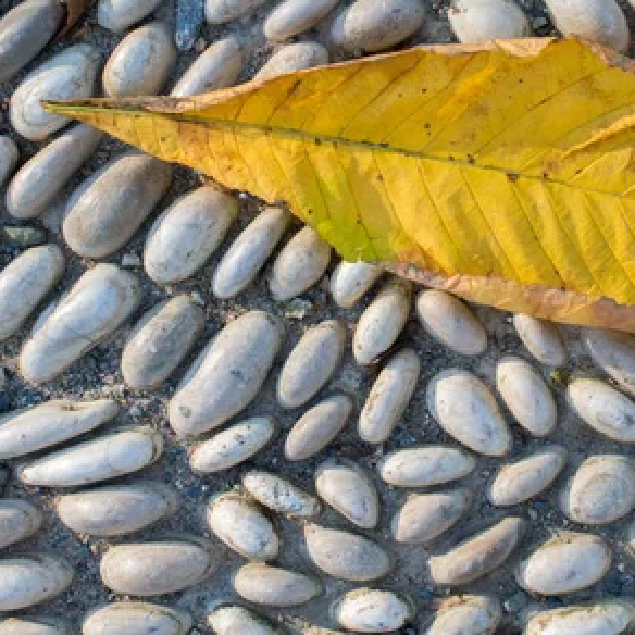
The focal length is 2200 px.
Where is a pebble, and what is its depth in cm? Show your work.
Position in the image: (96, 459)
Edges: (20, 479), (164, 442)
Apparent size = √((164 − 20)² + (479 − 442)²) = 149 px
True size ≈ 4.1 cm
Depth = focal length × true size ÷ apparent size = 2200 × 4.1 ÷ 149 = 60.5 cm
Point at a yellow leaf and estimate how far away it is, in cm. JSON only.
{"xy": [518, 183], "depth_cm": 58.5}
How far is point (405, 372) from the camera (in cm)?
61.6
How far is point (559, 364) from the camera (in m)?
0.62
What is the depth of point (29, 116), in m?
0.62
